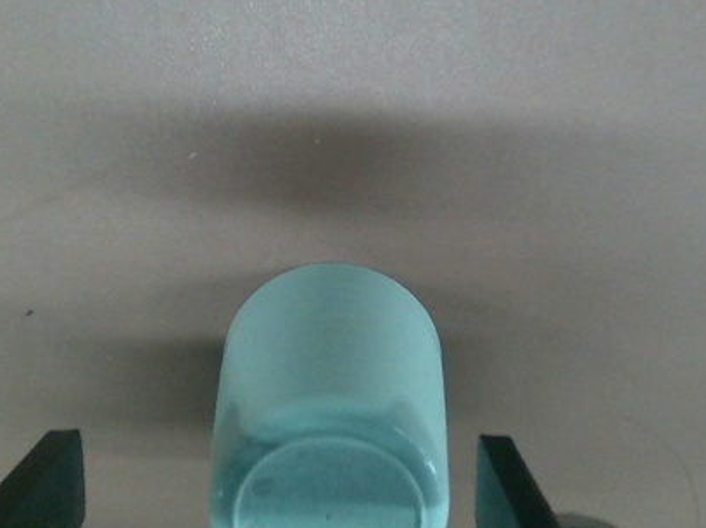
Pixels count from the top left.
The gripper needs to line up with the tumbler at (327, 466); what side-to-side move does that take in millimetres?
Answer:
Looks like 10 millimeters to the right.
